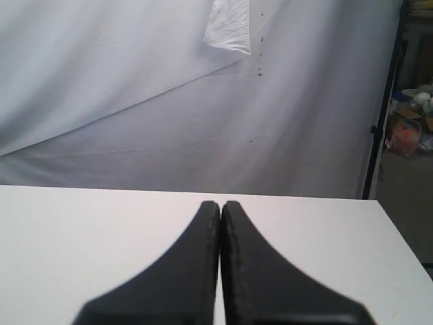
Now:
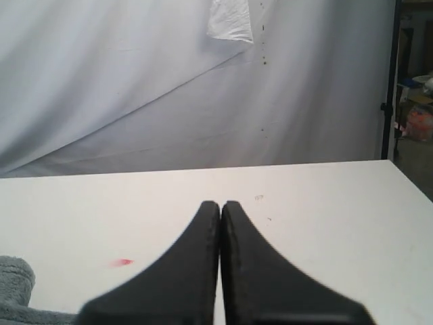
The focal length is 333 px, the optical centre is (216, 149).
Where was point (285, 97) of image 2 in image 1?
[277, 111]
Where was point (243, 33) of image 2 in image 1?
[240, 44]
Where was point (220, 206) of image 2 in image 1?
moved
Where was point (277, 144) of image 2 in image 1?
[264, 157]
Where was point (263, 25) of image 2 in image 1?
[262, 36]
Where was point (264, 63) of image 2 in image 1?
[260, 74]
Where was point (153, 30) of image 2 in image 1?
[147, 30]
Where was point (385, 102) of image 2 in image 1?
[375, 125]
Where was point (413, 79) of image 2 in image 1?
[402, 92]
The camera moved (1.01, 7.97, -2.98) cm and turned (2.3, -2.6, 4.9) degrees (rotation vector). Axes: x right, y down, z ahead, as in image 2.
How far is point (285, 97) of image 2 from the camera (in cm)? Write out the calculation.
In image 1: (277, 111)
Lens distortion: small
Corrected for the turn = (277, 111) rotated by (-2.3, 2.6, -4.9) degrees = (290, 118)
Disparity in y = 118 - 97 = 21 px
Pixels from centre = 118 - 149 = -31 px
Depth = (focal length * move down - pixels from centre * move ahead) / disparity = (333 * 7.97 - (-31) * (-2.98)) / 21 = (2654.01 - 92.38) / 21 = 2561.63 / 21 = 122.0 cm
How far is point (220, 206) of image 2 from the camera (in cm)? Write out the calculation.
In image 1: it moved, so can't triangulate
Depth ≈ 54.6 cm
